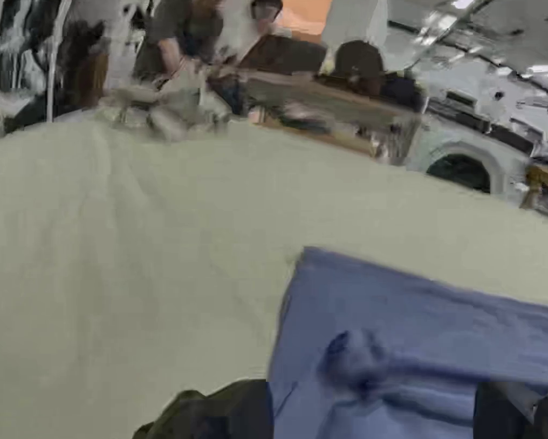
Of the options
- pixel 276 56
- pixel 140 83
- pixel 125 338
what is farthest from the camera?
pixel 276 56

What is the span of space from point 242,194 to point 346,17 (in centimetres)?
615.3

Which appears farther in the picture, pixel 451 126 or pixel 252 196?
pixel 451 126

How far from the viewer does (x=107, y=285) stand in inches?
10.25

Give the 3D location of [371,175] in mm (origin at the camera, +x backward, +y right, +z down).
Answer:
(-720, 233, -111)

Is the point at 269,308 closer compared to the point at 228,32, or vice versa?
the point at 269,308

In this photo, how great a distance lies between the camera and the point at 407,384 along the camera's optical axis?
203 mm

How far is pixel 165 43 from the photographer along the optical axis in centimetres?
134.5

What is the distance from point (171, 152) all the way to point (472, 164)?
49.42 inches

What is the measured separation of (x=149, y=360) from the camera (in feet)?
0.673

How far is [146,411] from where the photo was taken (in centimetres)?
17.1

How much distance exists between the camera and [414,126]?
1.244 m

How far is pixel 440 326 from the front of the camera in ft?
0.877

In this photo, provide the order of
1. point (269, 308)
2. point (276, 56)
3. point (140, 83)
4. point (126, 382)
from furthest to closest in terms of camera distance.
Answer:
point (276, 56) → point (140, 83) → point (269, 308) → point (126, 382)

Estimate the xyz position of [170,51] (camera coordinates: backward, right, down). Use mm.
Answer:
(-1363, -556, -807)

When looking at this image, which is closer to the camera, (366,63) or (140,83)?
(140,83)

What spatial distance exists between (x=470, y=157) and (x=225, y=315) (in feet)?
4.419

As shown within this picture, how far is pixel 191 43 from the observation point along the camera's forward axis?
1465 mm

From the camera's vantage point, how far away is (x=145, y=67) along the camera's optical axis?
1457 mm

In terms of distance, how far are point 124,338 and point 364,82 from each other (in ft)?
4.189

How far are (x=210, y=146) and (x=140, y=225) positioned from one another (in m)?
0.336

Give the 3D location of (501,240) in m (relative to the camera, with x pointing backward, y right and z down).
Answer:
(-0.532, 0.485, 0.038)

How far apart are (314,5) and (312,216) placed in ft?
20.743
